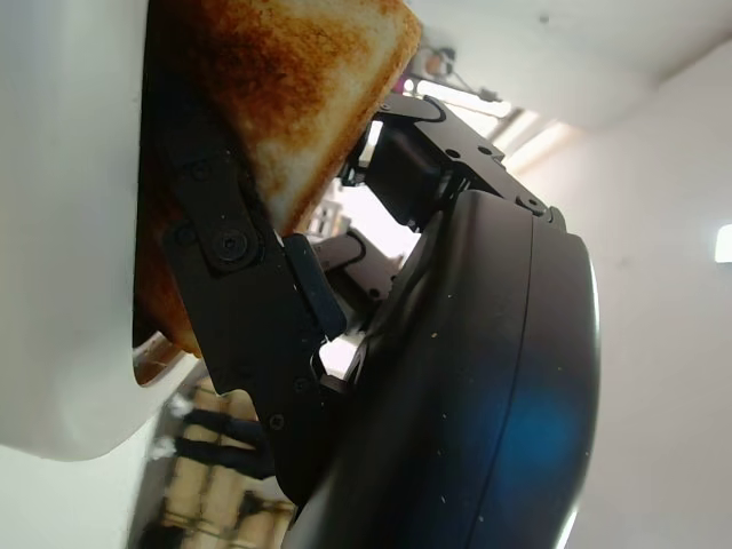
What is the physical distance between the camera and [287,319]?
71 millimetres

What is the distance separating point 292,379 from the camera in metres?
0.070

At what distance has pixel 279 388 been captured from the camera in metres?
0.070

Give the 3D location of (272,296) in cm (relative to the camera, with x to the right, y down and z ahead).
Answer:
(-1.7, 0.6, 7.1)

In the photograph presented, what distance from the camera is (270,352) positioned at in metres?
0.070

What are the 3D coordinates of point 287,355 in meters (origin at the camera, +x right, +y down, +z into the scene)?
(-0.014, 0.018, 0.070)

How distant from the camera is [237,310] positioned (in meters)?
0.071

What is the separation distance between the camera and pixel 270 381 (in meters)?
0.070

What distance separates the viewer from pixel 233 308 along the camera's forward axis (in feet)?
0.233

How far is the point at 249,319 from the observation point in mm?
71

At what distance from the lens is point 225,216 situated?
0.236 feet
